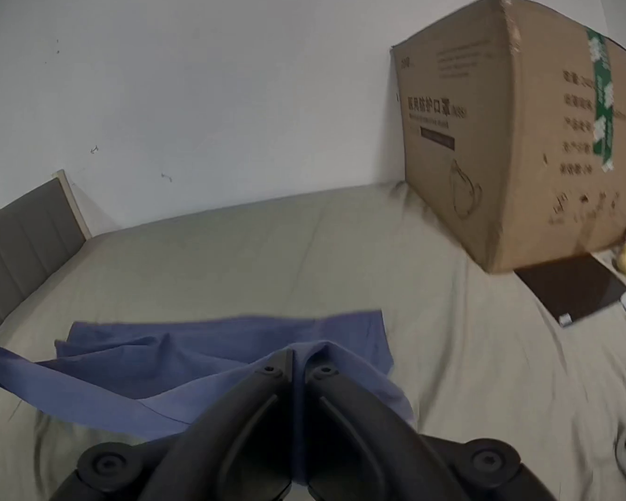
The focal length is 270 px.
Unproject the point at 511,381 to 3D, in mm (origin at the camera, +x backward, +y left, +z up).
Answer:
(-263, -266, -174)

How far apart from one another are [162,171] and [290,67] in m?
0.641

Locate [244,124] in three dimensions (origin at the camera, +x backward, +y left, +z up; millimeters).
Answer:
(-862, 242, 449)

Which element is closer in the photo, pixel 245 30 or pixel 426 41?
pixel 426 41

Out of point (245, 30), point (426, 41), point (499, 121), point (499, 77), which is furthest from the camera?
point (245, 30)

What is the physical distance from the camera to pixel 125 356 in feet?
1.186

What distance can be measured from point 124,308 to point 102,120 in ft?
2.783

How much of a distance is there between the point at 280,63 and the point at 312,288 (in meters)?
0.751

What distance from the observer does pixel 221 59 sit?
0.727 m

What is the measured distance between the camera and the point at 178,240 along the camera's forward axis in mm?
800

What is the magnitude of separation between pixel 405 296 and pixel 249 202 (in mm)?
738

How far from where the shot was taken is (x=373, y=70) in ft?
2.520

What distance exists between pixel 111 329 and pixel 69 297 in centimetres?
36.8

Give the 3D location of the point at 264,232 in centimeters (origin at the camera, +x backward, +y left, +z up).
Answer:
(-74.2, 13.6, 5.2)

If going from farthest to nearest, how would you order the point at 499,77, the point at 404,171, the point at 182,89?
the point at 404,171, the point at 182,89, the point at 499,77

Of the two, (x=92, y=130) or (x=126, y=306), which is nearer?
(x=126, y=306)

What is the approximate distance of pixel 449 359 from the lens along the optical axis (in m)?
0.320

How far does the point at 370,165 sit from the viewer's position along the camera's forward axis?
957mm

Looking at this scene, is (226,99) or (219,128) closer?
(226,99)

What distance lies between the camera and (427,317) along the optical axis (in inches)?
15.52

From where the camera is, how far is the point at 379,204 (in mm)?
789

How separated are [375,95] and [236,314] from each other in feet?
2.729

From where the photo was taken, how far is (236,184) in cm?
98.0
